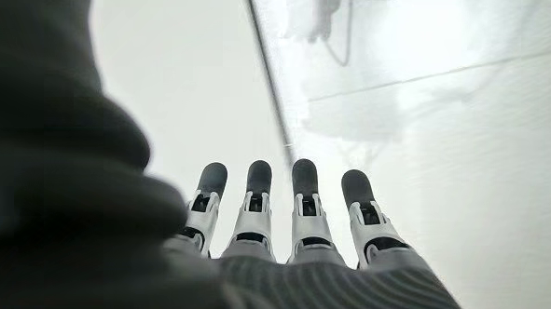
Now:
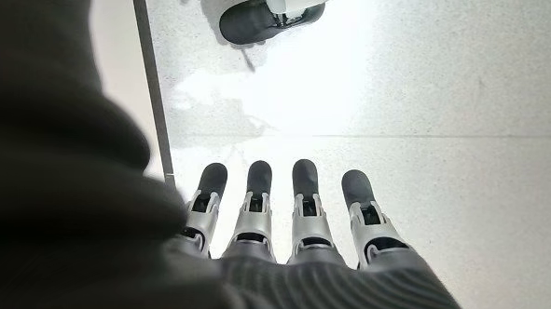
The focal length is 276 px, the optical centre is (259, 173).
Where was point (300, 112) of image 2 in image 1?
[430, 45]
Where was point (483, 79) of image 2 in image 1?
out of view
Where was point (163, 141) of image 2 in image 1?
[278, 110]
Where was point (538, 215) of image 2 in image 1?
out of view
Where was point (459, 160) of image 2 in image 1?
out of view
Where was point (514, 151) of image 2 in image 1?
out of view
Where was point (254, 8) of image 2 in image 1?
out of view
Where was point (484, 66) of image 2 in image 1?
out of view
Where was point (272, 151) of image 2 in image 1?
[397, 100]
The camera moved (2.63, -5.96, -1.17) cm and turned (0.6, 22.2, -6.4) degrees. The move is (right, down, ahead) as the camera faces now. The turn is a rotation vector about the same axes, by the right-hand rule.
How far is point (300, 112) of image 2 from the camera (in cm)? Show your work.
Match in image 1: (430, 45)
Lens distortion: small
Without the rotation = (430, 45) rotated by (-0.6, -22.2, 6.4) degrees = (316, 78)
Disparity in y = 78 - 112 = -34 px
Pixels from centre = 78 - 173 = -95 px
Depth = (focal length · move down - pixels from centre · move ahead) / disparity = (276 · (-5.96) - (-95) · (-1.17)) / (-34) = (-1644.96 - 111.15) / (-34) = -1756.11 / (-34) = 51.7 cm
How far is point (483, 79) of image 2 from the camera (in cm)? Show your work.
Match in image 1: out of view, so can't triangulate
Depth ≈ 49.0 cm
